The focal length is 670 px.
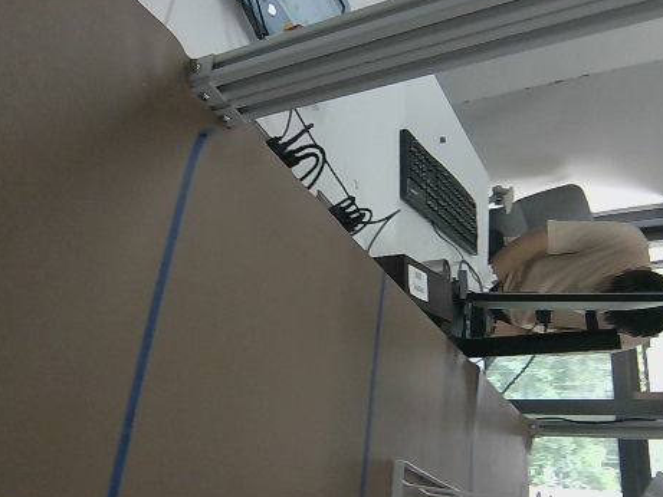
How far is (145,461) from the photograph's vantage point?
0.50 m

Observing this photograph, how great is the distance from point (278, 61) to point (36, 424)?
1.093 ft

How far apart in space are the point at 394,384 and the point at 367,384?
0.273 ft

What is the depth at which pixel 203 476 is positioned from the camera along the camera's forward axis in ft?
1.81

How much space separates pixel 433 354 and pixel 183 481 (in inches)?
23.81

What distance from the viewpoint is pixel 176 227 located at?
1.837 feet

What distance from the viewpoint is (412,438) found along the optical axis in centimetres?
94.8

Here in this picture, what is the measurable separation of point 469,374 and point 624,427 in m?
0.43

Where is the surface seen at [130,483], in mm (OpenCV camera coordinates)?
(-148, 173, 481)

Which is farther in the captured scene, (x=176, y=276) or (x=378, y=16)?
(x=176, y=276)

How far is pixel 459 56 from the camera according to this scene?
0.52 metres

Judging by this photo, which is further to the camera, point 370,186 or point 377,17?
point 370,186

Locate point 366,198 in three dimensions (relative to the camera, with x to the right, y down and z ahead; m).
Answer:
(0.059, -0.085, 1.156)

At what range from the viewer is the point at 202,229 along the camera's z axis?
59.1 cm

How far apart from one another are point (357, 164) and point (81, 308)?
2.432 ft

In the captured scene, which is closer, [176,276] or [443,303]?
[176,276]

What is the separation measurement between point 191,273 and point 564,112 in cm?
218.0

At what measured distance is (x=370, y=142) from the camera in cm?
120.4

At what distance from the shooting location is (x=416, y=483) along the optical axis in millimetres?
933

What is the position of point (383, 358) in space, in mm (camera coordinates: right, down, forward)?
(69, 147, 895)

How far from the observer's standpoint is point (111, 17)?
1.709ft

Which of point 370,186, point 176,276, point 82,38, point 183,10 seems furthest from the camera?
point 370,186

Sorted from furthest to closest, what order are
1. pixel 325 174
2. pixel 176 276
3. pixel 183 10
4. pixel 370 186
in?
1. pixel 370 186
2. pixel 325 174
3. pixel 183 10
4. pixel 176 276
